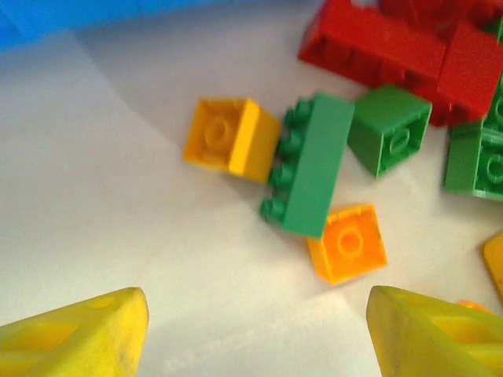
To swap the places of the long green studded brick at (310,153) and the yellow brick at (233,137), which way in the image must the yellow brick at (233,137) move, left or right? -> right
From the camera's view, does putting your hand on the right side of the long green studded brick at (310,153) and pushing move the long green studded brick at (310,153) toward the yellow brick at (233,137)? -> yes
